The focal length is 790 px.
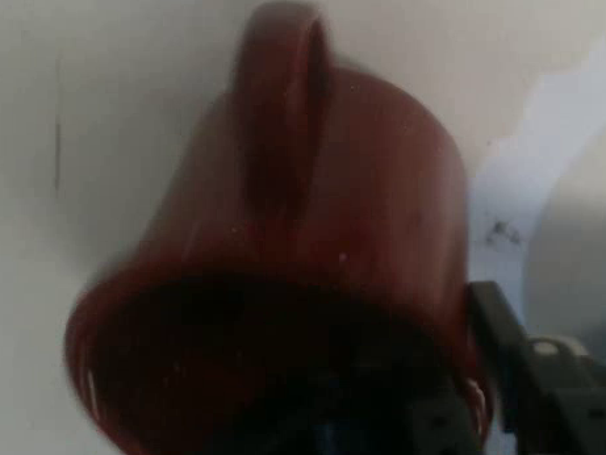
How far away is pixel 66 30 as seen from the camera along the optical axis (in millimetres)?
257

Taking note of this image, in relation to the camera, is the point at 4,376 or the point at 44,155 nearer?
the point at 44,155

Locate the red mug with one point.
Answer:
[322,250]

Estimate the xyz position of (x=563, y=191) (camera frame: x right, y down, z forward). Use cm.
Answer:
(8.0, -1.1, 24.6)

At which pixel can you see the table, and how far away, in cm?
(5, 80), 26.8 cm

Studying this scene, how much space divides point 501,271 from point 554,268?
0.016 meters

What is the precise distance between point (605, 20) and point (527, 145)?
42 mm

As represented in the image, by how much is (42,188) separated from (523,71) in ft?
0.548

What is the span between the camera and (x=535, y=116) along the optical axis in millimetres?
238

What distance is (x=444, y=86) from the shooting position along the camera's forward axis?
0.788 ft

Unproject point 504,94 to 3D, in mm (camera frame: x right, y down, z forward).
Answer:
(60, -40, 238)

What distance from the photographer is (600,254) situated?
25.1 centimetres

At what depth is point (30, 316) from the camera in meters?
0.304

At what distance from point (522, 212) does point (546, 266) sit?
0.020 meters

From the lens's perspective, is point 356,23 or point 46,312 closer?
point 356,23

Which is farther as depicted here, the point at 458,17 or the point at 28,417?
the point at 28,417

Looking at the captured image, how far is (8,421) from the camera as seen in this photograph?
1.071 feet

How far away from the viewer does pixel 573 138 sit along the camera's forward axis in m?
0.239

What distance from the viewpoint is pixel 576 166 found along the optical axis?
0.242m
